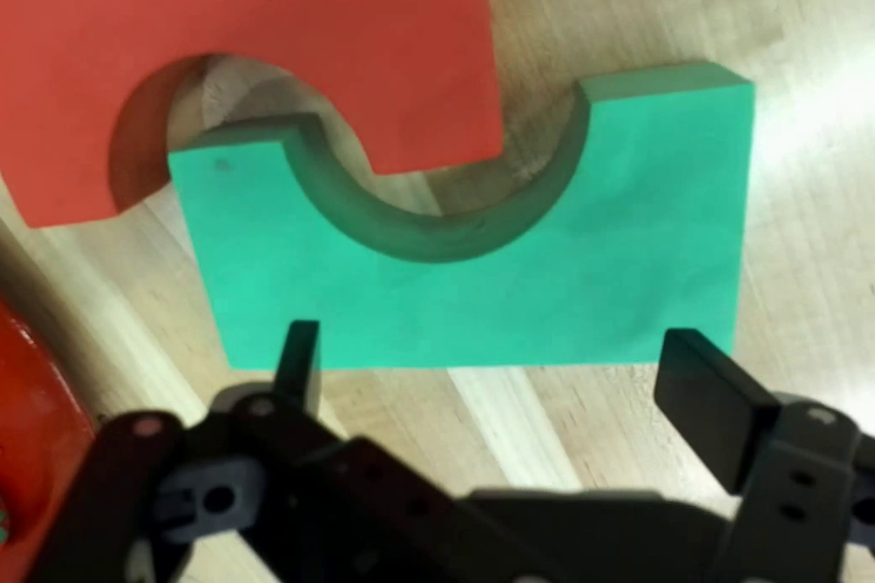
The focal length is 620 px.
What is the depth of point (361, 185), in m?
0.209
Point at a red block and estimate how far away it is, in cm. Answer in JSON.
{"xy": [74, 47], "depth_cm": 16.8}
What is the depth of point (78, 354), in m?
0.270
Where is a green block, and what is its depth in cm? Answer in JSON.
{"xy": [551, 280], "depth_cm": 17.1}
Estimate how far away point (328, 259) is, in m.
0.181
